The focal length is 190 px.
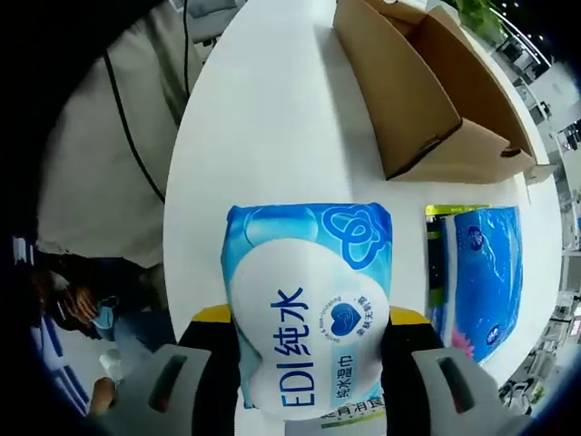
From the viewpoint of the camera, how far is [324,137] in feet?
0.500

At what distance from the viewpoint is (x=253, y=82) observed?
6.26 inches

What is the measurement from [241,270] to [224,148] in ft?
0.384

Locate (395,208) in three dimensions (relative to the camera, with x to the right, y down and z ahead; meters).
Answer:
(0.075, -0.011, 0.148)

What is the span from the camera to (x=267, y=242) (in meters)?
0.081

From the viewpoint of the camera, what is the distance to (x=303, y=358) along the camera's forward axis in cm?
7.1

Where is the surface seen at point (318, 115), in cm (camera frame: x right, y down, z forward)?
(1.2, -9.6, 15.5)

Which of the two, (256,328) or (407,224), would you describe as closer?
(256,328)

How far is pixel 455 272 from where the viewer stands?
0.379 ft

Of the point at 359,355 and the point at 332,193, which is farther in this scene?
the point at 332,193

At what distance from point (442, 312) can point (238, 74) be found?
324mm

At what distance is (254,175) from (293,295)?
0.335 feet

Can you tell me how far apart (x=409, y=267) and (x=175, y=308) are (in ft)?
0.675

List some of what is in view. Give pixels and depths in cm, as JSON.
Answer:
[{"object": "wipes pack", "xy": [309, 309], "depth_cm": 7.6}]

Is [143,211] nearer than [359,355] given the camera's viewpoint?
No

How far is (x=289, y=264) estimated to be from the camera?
0.080m

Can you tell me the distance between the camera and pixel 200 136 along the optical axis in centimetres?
14.8

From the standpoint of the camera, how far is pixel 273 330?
7.3 cm
